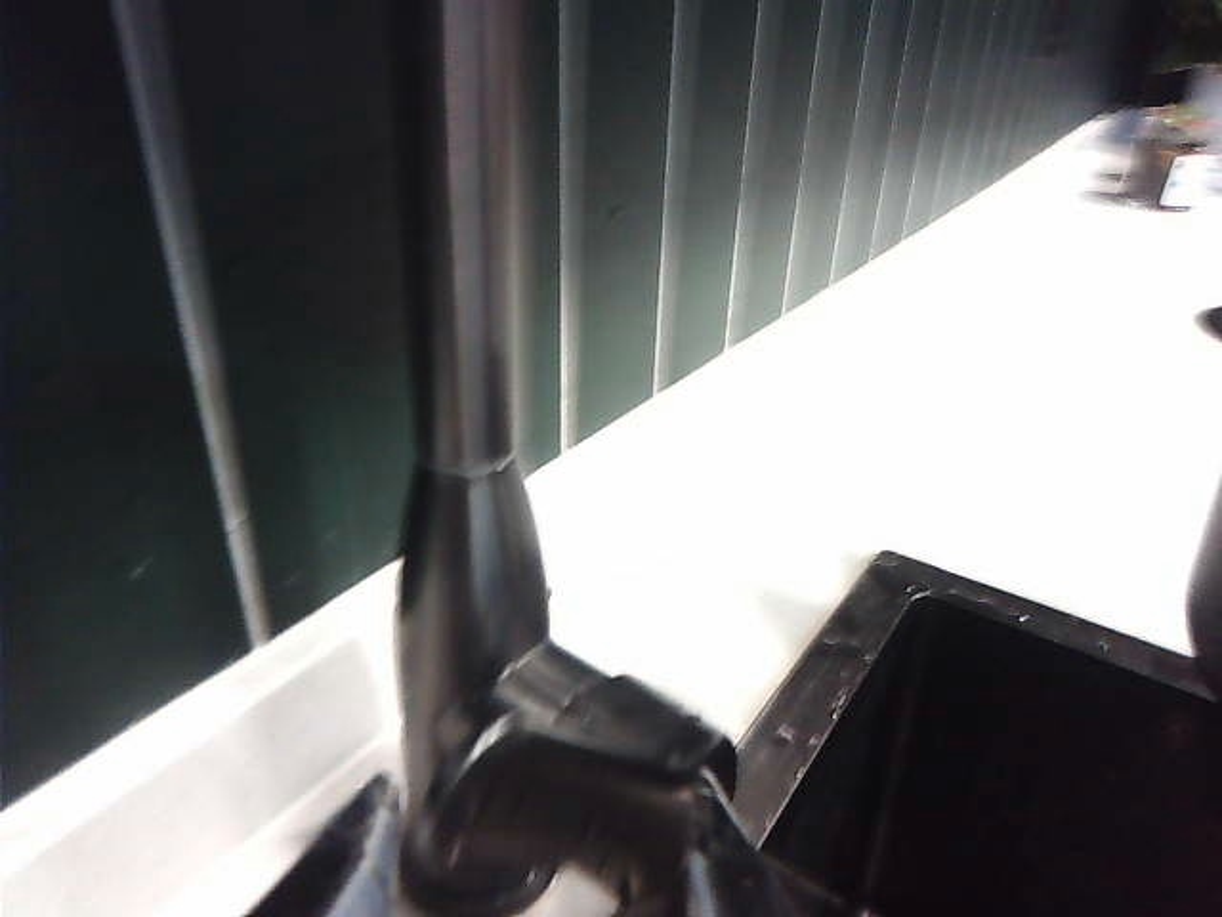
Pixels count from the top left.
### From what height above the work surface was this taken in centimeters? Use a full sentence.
The lens's height over the work surface is 24.8 centimetres.

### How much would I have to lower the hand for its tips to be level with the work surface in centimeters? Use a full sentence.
To bring its tips level with the work surface, the hand must descend 16.8 centimetres.

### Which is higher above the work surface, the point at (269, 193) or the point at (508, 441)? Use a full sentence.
The one that's higher is the point at (269, 193).

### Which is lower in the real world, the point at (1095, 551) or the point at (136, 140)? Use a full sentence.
Of the point at (1095, 551) and the point at (136, 140), the point at (1095, 551) is lower.

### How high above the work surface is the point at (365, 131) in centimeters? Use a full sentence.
The point at (365, 131) is 20.5 centimetres above the work surface.

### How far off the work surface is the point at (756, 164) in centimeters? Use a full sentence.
Measured up from the work surface, the point at (756, 164) is at 16.0 centimetres.

